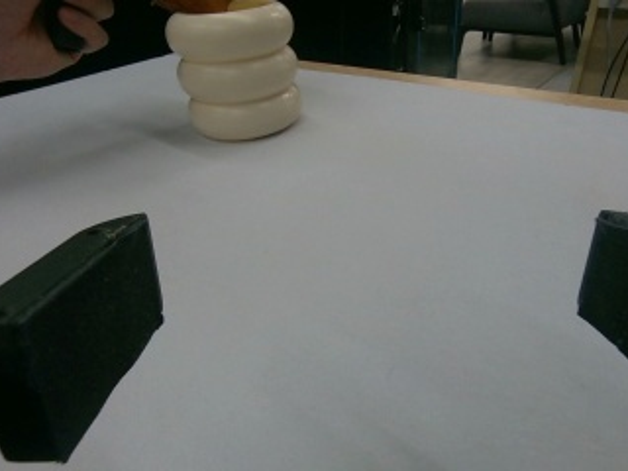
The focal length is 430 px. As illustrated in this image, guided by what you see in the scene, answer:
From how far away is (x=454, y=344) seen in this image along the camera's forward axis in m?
0.17

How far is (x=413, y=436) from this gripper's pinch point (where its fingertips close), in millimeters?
71

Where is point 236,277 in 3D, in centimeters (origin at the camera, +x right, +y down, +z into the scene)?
(-3.9, 2.2, 22.2)

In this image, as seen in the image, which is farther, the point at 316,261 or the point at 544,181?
the point at 544,181

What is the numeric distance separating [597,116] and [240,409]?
14.17 inches

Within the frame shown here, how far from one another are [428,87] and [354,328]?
1.159 feet

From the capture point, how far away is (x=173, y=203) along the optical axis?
0.965 ft

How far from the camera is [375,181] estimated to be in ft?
0.95

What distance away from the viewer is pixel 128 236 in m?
0.08

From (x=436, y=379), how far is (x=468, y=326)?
0.103ft

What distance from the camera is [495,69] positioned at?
115.18 inches

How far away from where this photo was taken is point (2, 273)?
246 millimetres

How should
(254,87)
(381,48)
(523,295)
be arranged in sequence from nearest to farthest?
1. (523,295)
2. (254,87)
3. (381,48)

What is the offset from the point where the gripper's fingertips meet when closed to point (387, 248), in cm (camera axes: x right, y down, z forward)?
(2.5, 0.0, 11.7)

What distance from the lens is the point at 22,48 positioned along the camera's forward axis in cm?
32.3

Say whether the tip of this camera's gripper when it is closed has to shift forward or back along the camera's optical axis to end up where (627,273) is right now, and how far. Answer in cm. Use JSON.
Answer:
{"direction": "back", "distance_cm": 3.5}

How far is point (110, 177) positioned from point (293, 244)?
18.1 centimetres

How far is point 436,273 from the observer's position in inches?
8.16

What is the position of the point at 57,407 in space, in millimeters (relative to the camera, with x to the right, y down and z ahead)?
(-37, 25, 63)

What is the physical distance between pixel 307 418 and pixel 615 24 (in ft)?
5.02

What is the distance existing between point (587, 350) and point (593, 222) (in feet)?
0.32

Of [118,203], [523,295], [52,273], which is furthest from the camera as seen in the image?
[118,203]

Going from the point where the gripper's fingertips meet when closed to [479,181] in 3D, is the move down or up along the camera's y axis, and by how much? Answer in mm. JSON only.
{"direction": "up", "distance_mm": 42}

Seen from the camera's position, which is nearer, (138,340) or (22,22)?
(138,340)

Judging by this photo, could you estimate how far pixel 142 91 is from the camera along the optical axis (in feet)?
1.76

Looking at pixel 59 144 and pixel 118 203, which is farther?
pixel 59 144

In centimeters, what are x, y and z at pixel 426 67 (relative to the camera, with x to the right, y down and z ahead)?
(47.3, -70.0, 175.0)
